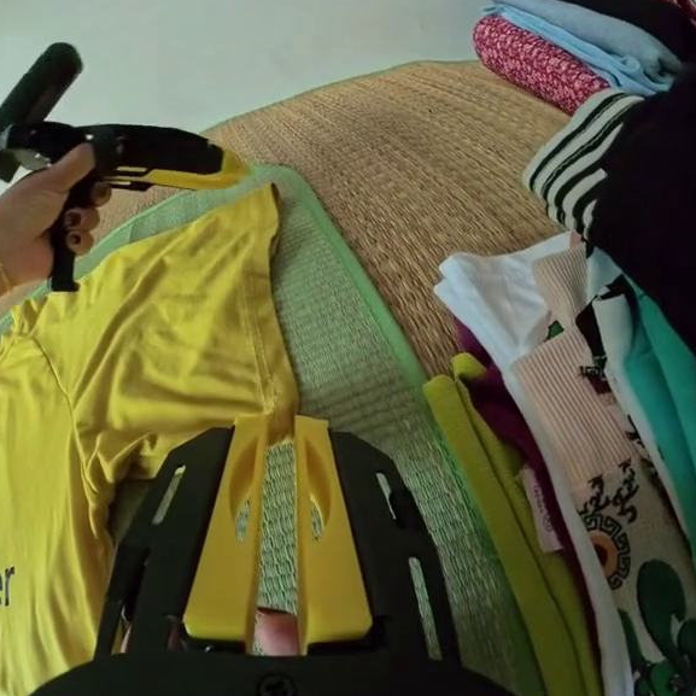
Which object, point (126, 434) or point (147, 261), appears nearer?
point (126, 434)

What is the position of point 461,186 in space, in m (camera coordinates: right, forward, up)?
(0.134, 0.374, 0.188)

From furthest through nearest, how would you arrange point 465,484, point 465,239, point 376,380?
point 465,239 → point 376,380 → point 465,484

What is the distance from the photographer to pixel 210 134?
2.190 feet

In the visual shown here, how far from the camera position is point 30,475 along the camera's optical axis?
0.236 meters

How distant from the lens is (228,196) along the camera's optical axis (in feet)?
1.494

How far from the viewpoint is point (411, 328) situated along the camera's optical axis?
270mm

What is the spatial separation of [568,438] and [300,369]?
0.186m

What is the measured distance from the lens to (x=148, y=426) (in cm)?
24.5

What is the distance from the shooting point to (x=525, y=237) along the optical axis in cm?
31.3

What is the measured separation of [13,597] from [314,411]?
357 millimetres

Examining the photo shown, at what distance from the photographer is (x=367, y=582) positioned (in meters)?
0.060

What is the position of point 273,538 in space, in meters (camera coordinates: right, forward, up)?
(-0.044, 0.186, -0.118)

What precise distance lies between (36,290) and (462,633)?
2.598 ft

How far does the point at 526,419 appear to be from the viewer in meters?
0.177

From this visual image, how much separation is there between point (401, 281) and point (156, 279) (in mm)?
279

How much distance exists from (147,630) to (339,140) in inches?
23.26

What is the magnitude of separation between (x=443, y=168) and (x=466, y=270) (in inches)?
9.51

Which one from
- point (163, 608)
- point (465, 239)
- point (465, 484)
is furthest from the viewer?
point (465, 239)

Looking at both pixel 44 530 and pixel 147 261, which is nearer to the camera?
pixel 44 530

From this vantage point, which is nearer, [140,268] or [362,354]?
[362,354]

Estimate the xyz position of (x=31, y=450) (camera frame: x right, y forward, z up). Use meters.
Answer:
(-0.349, 0.256, -0.095)

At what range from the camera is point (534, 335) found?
0.183 m
